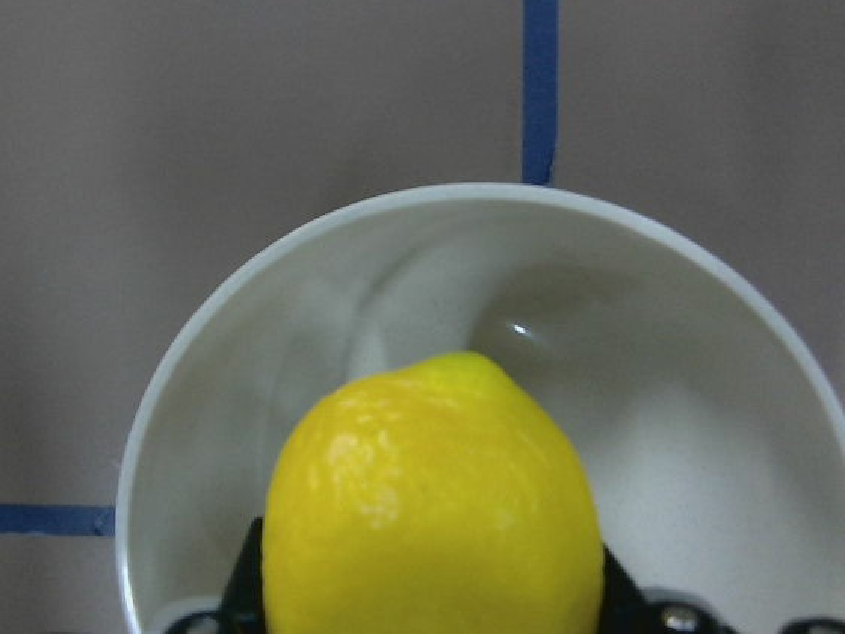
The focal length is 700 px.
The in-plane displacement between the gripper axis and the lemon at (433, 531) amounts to 0.1cm to the right and 1.7cm up.
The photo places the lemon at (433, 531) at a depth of 13.2cm.
